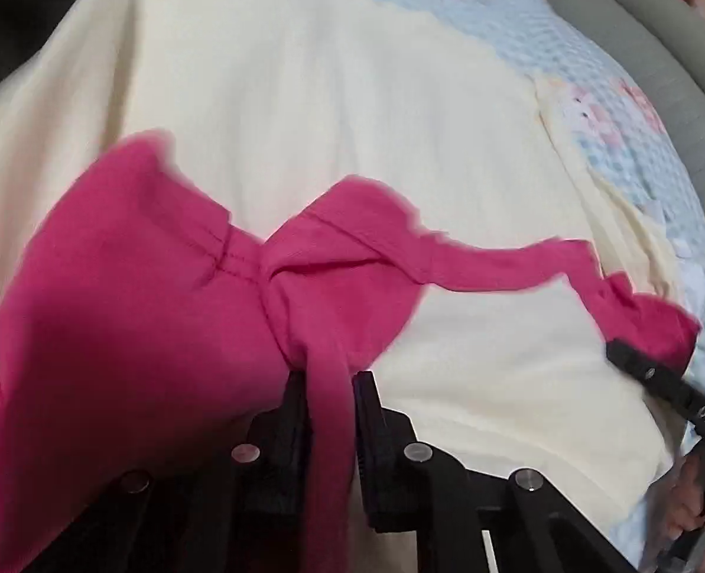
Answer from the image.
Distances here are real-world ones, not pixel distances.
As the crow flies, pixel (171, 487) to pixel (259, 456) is 2 cm.
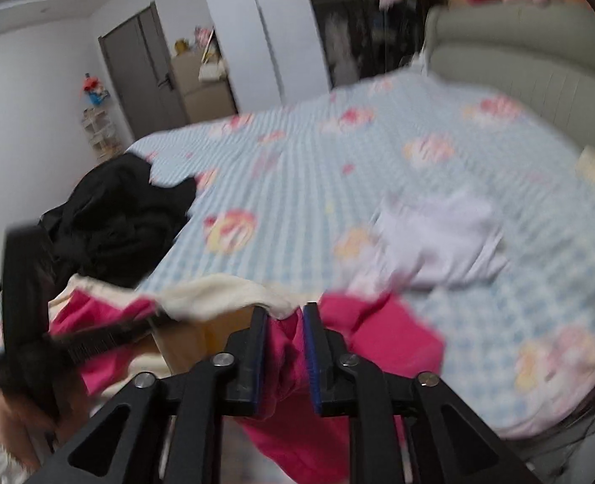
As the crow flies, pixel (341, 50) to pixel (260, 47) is 60 cm.
